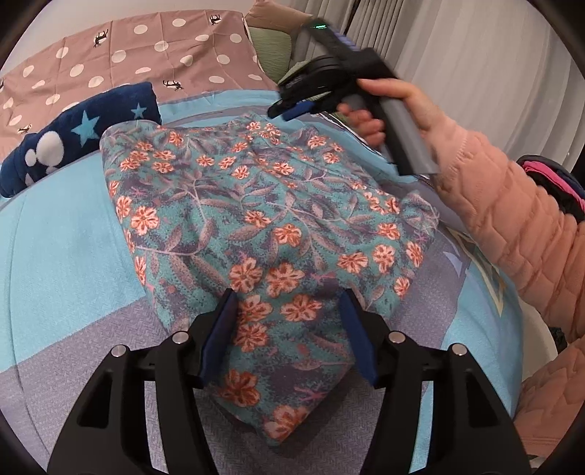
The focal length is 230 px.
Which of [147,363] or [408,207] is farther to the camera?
[408,207]

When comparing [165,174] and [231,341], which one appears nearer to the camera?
[231,341]

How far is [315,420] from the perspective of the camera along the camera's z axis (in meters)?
0.091

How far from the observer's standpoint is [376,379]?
5.9 cm

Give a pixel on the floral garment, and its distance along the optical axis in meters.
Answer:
[263,219], 0.144 meters

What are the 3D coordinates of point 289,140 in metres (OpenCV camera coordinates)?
(0.001, -0.112, 0.246)

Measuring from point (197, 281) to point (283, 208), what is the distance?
0.081m

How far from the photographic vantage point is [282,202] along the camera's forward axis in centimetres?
16.5

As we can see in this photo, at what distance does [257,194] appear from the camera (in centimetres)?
16.9

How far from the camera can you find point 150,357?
64mm

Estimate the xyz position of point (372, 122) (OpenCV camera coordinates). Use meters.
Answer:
(0.084, -0.115, 0.195)

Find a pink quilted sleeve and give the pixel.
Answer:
(512, 219)

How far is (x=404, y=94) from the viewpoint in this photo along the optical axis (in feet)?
0.547

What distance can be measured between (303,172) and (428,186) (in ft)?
1.334

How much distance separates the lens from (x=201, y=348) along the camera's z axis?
0.069 metres

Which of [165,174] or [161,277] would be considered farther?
[165,174]

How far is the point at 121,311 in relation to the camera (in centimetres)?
10.4

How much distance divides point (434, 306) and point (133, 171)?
272 mm

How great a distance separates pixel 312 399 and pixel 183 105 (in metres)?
0.760
